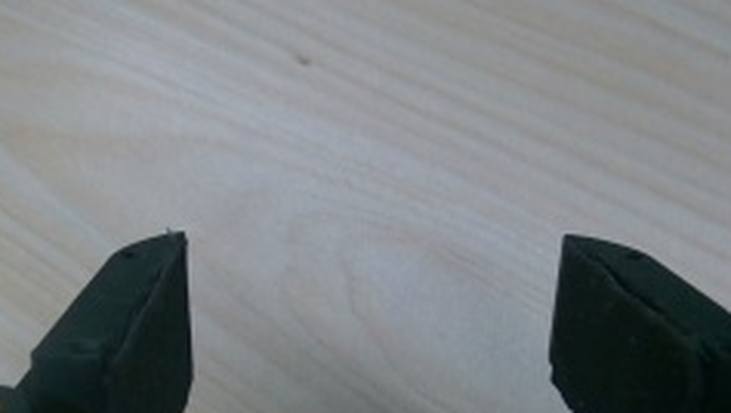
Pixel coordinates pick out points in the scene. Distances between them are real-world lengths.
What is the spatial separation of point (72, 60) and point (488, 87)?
10.7cm

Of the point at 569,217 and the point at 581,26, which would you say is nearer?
the point at 569,217

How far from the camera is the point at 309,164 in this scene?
15.9cm

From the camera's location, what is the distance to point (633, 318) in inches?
3.17

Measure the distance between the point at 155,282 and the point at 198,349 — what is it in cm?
5.9

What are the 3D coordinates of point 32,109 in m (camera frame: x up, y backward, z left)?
(0.024, -0.161, 0.083)

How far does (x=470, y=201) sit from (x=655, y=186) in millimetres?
45

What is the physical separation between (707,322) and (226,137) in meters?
0.115

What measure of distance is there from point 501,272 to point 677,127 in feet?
0.207

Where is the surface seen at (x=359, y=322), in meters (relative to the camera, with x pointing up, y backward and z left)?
(-0.025, -0.141, 0.001)

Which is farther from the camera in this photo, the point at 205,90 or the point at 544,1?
the point at 544,1

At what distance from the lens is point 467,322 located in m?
0.144

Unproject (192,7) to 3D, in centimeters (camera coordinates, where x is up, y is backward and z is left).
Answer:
(5.4, -18.1, 4.7)

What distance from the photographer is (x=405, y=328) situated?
0.465 ft

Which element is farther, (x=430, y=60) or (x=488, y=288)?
(x=430, y=60)

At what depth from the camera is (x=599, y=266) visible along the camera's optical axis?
3.50 inches

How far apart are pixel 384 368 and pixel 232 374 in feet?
0.101

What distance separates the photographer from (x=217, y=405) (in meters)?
0.130

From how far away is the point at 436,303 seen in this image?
14.5cm

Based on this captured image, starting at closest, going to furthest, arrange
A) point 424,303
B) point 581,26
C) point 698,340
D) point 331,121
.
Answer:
point 698,340
point 424,303
point 331,121
point 581,26

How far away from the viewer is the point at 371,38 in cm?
18.0

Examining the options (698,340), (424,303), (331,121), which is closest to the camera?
(698,340)

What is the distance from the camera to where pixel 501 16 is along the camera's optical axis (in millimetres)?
188
